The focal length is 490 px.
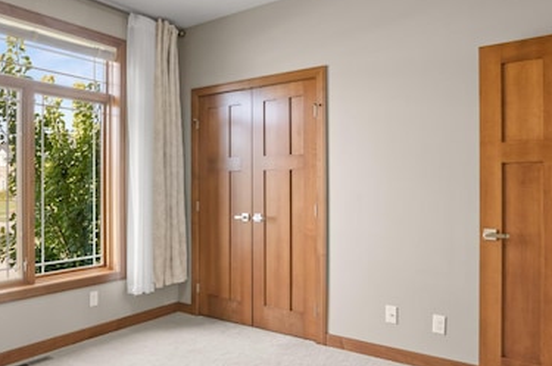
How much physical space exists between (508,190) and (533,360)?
959mm

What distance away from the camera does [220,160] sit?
4.38 m

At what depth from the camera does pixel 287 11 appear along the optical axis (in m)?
4.01

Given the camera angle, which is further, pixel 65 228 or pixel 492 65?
pixel 65 228

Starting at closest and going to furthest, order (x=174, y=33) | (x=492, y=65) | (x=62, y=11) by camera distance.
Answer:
1. (x=492, y=65)
2. (x=62, y=11)
3. (x=174, y=33)

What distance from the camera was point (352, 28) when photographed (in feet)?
12.2

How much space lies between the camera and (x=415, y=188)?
3396 mm

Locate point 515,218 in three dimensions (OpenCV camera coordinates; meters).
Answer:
(1.35, 0.21, 2.95)

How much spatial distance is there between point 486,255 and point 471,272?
22 centimetres

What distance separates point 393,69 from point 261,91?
1.13m

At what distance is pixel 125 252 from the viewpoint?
13.3 feet

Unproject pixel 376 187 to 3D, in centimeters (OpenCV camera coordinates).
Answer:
(69, 4, 357)

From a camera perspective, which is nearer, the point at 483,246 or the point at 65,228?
the point at 483,246

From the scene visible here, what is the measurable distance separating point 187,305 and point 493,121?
3031 millimetres

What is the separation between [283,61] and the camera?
403cm

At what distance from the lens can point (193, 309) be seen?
179 inches

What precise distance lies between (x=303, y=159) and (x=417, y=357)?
5.34ft

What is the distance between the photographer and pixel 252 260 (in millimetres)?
4190

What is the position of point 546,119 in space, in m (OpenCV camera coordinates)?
(1.46, -0.34, 2.86)

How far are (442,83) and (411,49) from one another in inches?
12.9

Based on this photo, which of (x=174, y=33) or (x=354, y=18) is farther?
(x=174, y=33)

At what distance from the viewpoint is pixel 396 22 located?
352 cm

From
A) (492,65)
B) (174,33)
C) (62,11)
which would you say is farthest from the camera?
(174,33)
